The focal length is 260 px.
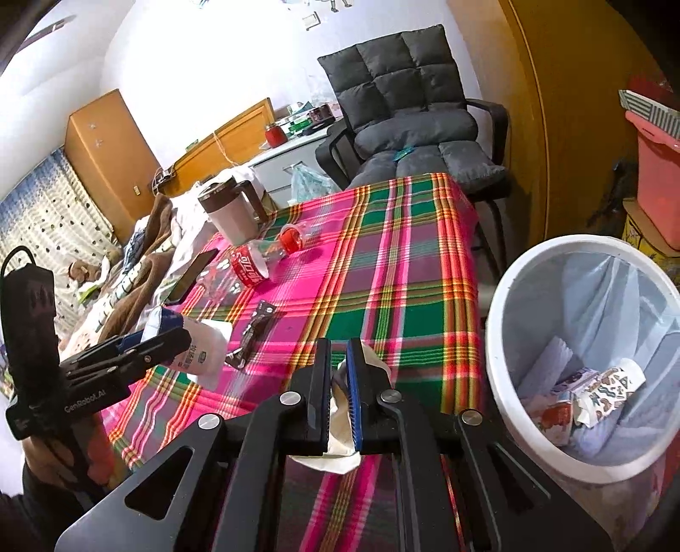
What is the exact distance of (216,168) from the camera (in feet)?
5.000

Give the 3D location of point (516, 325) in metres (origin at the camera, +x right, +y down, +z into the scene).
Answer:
(0.183, 0.044, 0.212)

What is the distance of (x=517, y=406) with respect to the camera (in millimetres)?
123

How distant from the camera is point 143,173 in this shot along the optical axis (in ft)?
5.615

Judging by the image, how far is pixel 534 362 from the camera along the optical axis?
0.761 ft

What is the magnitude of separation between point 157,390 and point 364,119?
0.911 meters

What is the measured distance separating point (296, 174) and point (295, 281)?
733 mm

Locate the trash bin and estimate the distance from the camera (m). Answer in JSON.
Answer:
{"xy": [506, 408], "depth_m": 0.127}

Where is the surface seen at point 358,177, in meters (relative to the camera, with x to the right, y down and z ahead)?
(0.066, -0.273, 0.649)

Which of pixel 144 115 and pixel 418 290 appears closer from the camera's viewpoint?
pixel 418 290

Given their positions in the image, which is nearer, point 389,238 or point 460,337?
point 460,337

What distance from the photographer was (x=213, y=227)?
0.956 m

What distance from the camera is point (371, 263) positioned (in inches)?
11.98

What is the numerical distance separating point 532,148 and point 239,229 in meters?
0.650

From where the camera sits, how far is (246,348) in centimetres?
27.4

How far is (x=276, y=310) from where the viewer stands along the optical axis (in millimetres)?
311

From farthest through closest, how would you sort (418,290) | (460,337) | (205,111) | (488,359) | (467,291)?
(205,111) → (418,290) → (467,291) → (460,337) → (488,359)

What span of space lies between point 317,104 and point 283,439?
1.330m
